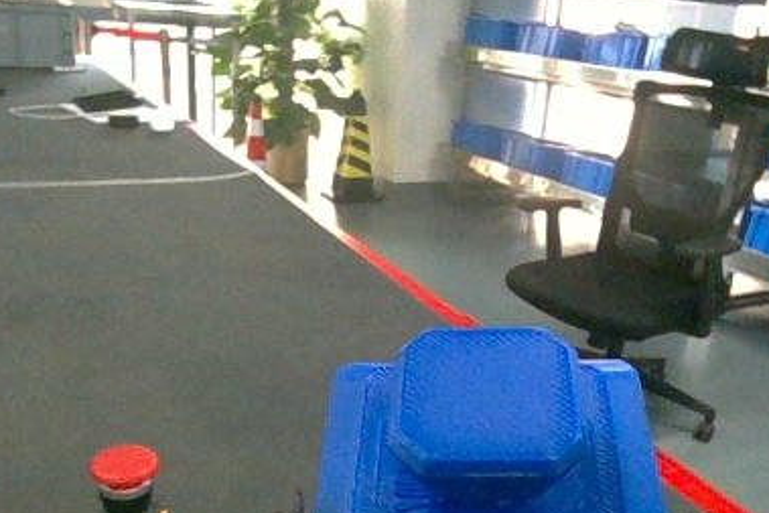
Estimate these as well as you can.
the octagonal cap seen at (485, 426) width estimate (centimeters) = 1.9
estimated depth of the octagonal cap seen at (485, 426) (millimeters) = 84
